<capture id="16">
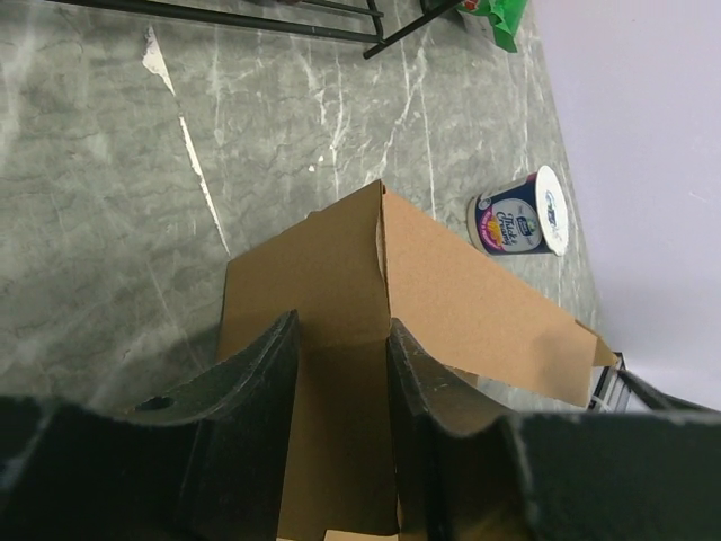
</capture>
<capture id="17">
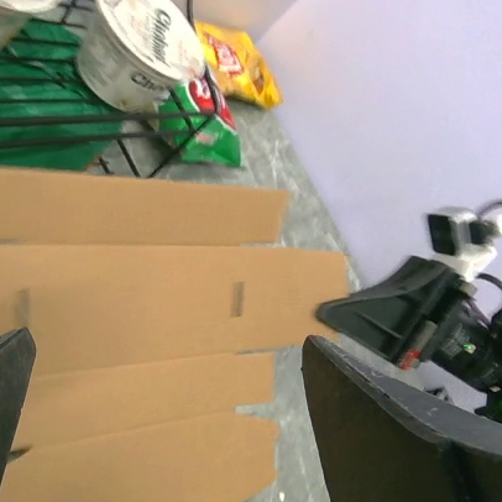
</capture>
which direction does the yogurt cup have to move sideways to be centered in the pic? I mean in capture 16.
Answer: left
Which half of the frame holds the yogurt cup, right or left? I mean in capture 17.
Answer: left
